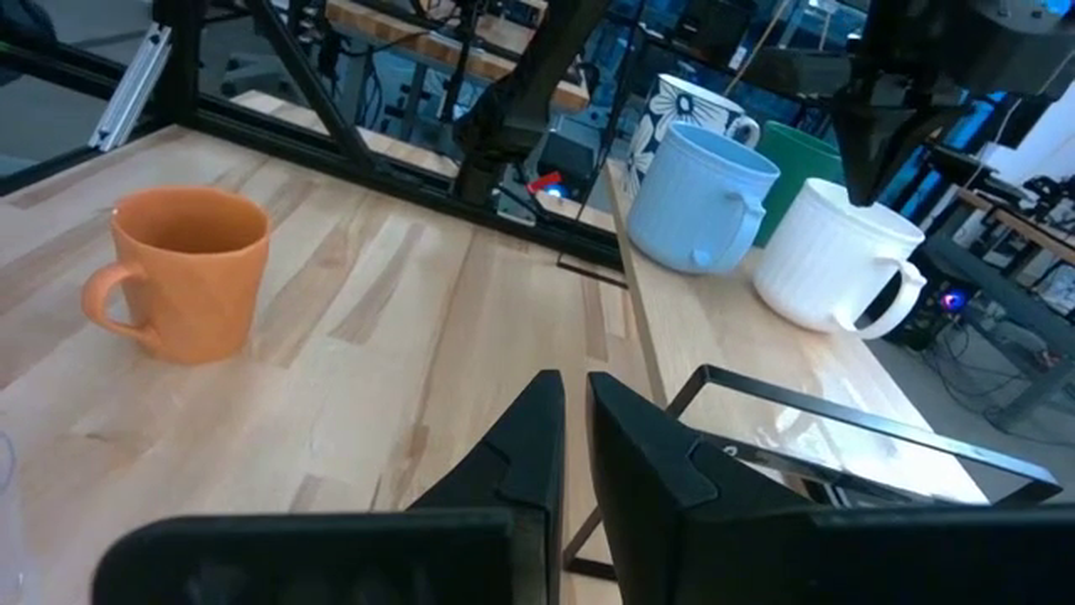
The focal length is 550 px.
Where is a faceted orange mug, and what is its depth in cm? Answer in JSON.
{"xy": [188, 229], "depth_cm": 37.4}
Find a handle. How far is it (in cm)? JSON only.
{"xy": [118, 271], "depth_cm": 30.6}
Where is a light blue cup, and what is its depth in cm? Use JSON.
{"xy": [696, 215], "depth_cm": 37.3}
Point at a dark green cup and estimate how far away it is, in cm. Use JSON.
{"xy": [803, 157], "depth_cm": 46.7}
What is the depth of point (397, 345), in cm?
46.1
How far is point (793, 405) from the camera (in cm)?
25.0
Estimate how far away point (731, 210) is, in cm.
36.3
